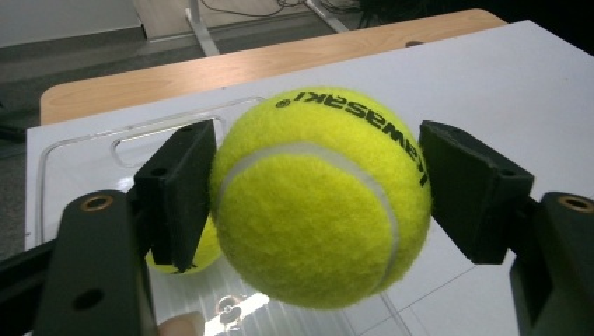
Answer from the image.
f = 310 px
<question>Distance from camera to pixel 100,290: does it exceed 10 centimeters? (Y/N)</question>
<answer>N</answer>
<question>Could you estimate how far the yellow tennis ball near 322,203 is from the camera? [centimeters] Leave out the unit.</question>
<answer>7.2</answer>
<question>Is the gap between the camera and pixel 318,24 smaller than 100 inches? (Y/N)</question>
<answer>Y</answer>
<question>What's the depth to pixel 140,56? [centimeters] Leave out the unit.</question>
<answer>151.4</answer>
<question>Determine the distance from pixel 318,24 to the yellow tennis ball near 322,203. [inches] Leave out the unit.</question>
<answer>81.8</answer>
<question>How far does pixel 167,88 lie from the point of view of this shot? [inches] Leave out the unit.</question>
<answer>15.6</answer>
